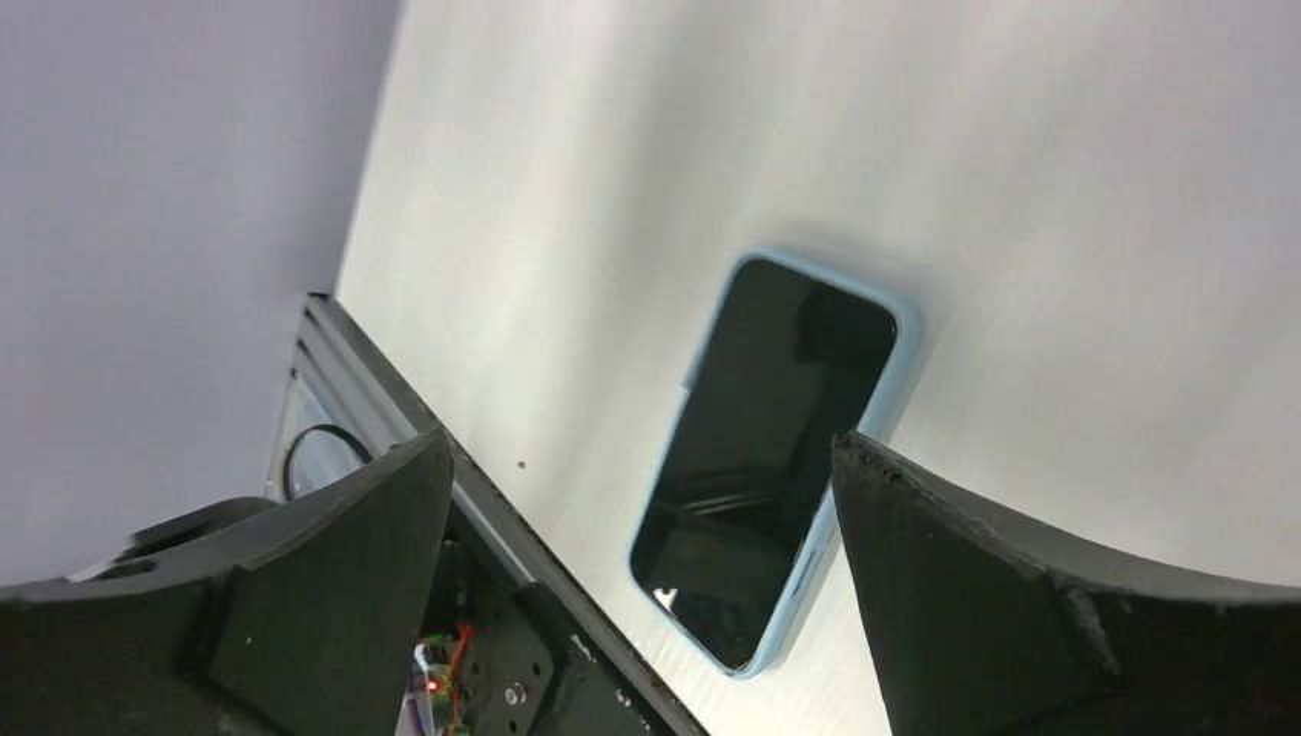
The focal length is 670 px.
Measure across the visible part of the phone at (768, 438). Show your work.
Real size ≈ 15.0 cm
Edges: (682, 632), (841, 274)
Size in pixels = √((841 - 682)² + (632 - 274)²) = 392 px
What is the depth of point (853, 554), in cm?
13.3
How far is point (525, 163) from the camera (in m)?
0.359
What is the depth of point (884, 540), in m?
0.116
